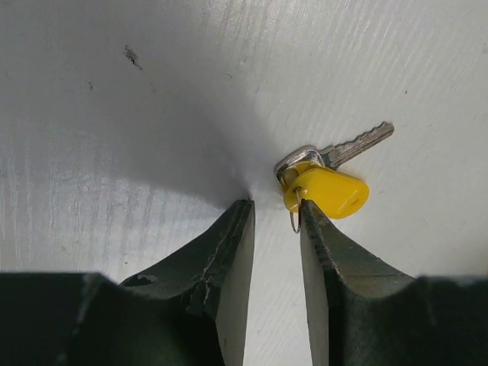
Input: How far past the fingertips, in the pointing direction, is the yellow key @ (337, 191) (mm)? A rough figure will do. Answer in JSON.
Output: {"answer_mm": 14}
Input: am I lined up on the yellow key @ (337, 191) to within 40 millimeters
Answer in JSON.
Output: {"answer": true}
